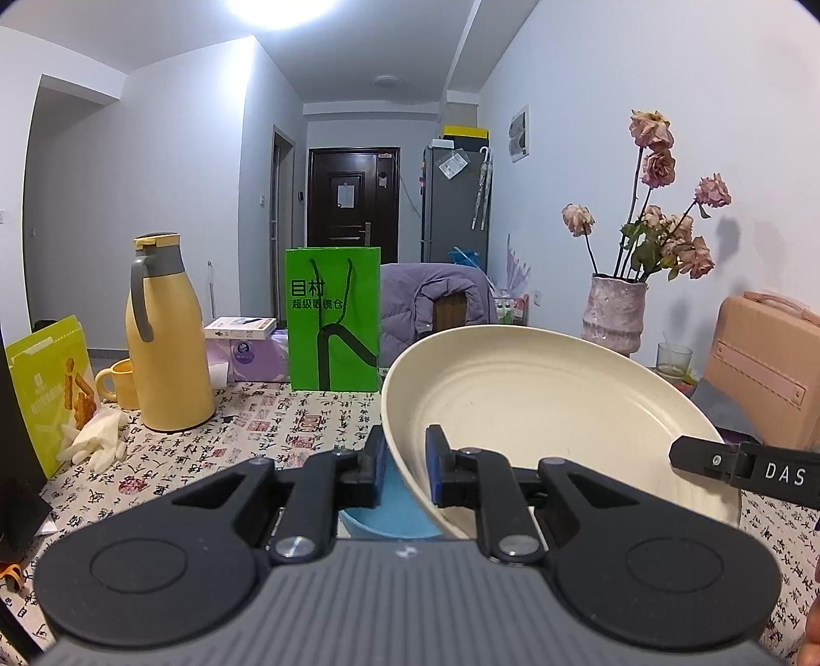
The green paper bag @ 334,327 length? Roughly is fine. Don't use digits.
Eleven inches.
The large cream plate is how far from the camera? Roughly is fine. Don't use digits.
Nine inches.
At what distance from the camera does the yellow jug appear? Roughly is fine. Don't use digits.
Twenty inches.
